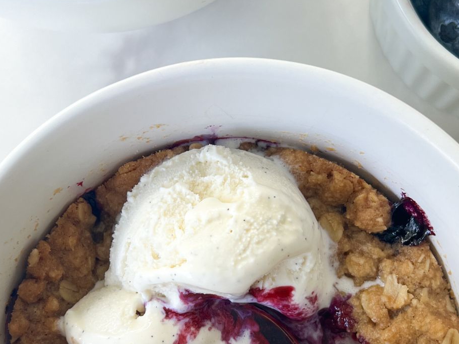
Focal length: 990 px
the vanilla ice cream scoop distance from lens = 178 millimetres
